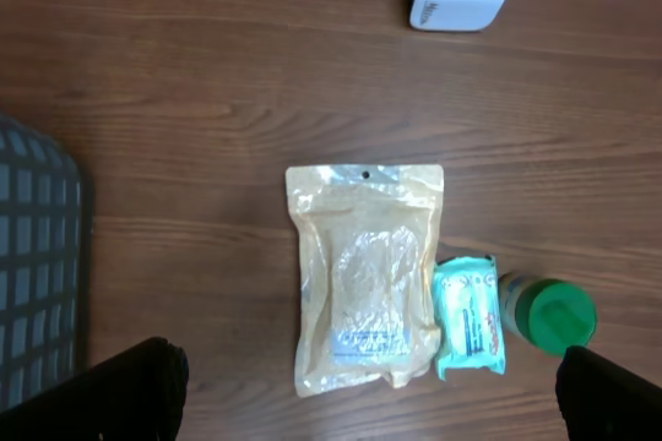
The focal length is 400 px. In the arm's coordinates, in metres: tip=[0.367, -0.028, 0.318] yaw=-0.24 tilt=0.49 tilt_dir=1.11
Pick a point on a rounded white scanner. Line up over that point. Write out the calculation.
Rounded white scanner: at (427, 17)
Spot straight below the gripper: (329, 263)
Offset right in the image ≈ 0.096 m
Offset up in the image ≈ 0.252 m
Image right, in the arm's axes = (cos(yaw), sin(yaw)) = (cos(-0.24), sin(-0.24)) = (0.971, -0.238)
Image up, in the arm's axes = (-sin(yaw), cos(yaw)) = (0.238, 0.971)
Move = offset right × image right + offset up × image up = 0.096 × (0.971, -0.238) + 0.252 × (0.238, 0.971) = (0.153, 0.222) m
Goal = tip + move = (0.367, -0.028) + (0.153, 0.222) = (0.520, 0.194) m
Distance to move = √(0.153² + 0.222²) = 0.270 m
Lined up before moving (within 0.02 m)? 0.270 ≥ 0.02, so no
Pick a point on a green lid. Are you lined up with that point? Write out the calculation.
Green lid: at (563, 312)
Spot straight below the gripper: (329, 263)
Offset right in the image ≈ 0.209 m
Offset up in the image ≈ -0.041 m
Image right, in the arm's axes = (cos(yaw), sin(yaw)) = (cos(-0.24), sin(-0.24)) = (0.971, -0.238)
Image up, in the arm's axes = (-sin(yaw), cos(yaw)) = (0.238, 0.971)
Move = offset right × image right + offset up × image up = 0.209 × (0.971, -0.238) + (-0.041) × (0.238, 0.971) = (0.193, -0.090) m
Goal = tip + move = (0.367, -0.028) + (0.193, -0.090) = (0.560, -0.118) m
Distance to move = √(0.193² + (-0.090)²) = 0.213 m
Lined up (within 0.02 m)? 0.213 ≥ 0.02, so no
